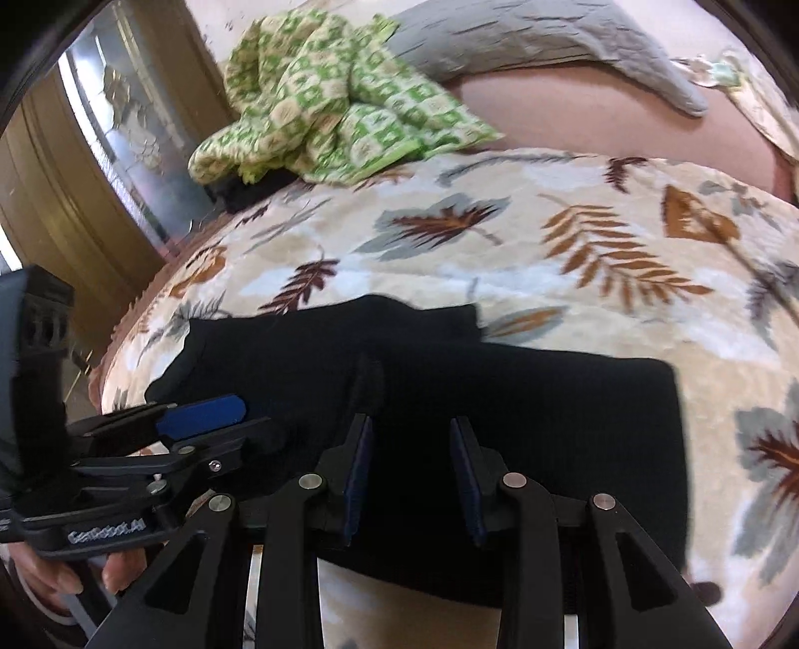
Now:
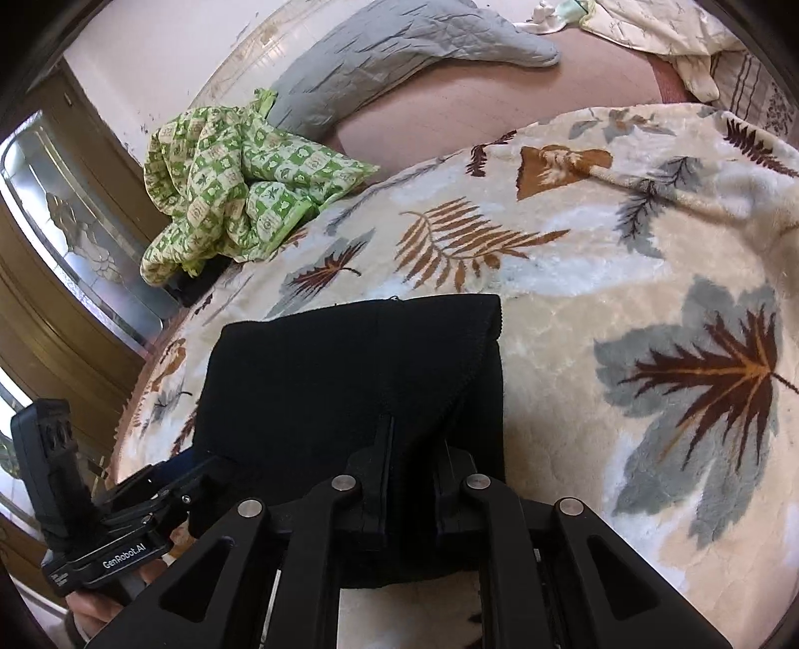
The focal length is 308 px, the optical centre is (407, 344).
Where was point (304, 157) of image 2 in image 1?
[425, 96]
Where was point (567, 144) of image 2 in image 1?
[700, 198]
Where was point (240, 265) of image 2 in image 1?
[309, 185]
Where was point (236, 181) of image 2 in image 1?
[340, 94]
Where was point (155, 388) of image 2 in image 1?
[176, 294]
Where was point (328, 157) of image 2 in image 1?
[452, 105]
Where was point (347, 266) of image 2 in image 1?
[479, 227]
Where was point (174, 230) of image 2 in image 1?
[243, 128]
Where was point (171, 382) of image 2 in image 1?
[200, 293]
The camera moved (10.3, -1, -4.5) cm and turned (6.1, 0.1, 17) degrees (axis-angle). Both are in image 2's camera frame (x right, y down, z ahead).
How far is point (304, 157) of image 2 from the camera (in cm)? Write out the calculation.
Same point in image 1: (425, 96)
Lens distortion: too large to triangulate
Estimated depth ~ 46.6 cm
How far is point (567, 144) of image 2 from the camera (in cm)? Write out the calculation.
Same point in image 1: (700, 198)
Lens distortion: too large to triangulate
Estimated depth ~ 28.1 cm
